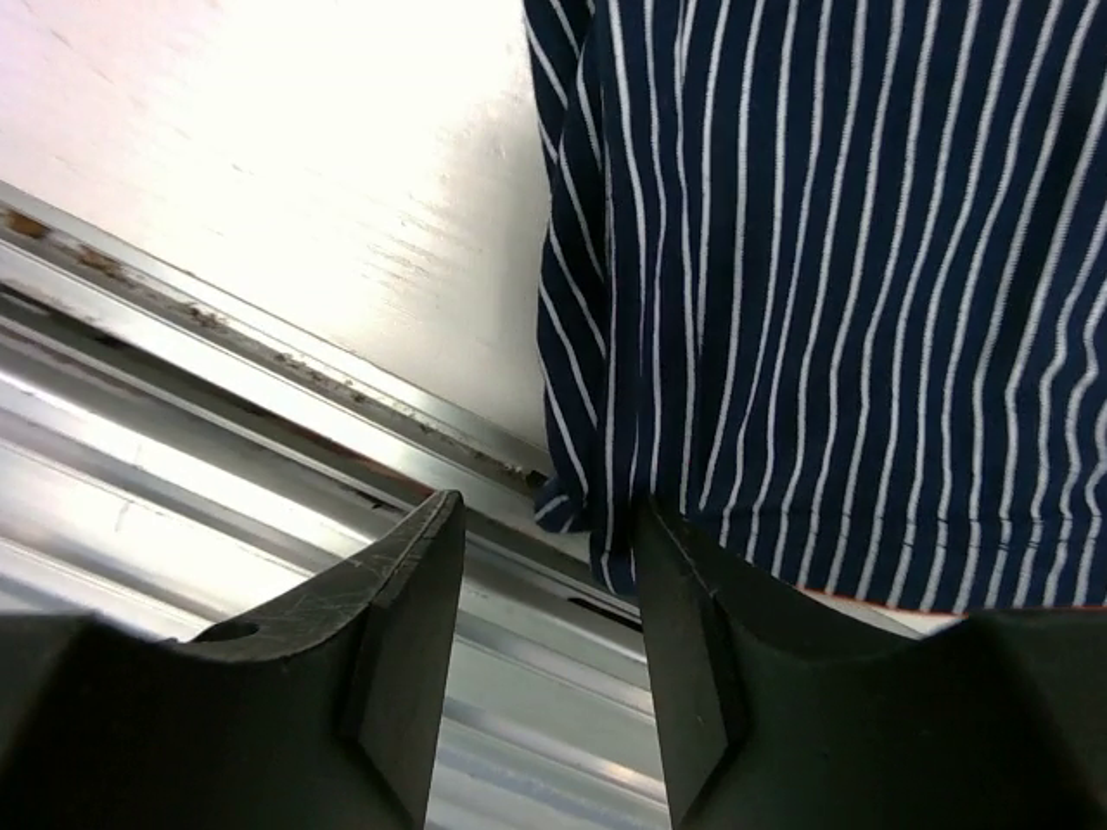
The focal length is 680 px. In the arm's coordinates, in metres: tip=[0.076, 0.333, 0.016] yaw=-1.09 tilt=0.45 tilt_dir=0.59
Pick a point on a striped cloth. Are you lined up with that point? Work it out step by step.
Striped cloth: pixel (824, 293)
Where the gripper would land: (539, 472)
Offset right in the image ~ 0.058 m
Offset up in the image ~ 0.044 m
Image right, in the arm's axes = (cos(yaw), sin(yaw)) = (cos(-1.09), sin(-1.09)) = (0.462, -0.887)
Image up, in the arm's axes = (-sin(yaw), cos(yaw)) = (0.887, 0.462)
Move = offset right * image right + offset up * image up = 0.058 * (0.462, -0.887) + 0.044 * (0.887, 0.462) = (0.066, -0.031) m
Goal = tip + move = (0.076, 0.333) + (0.066, -0.031) = (0.142, 0.302) m
Distance to move = sqrt(0.066**2 + (-0.031)**2) = 0.073 m
Lined up (within 0.02 m)? 0.073 >= 0.02, so no
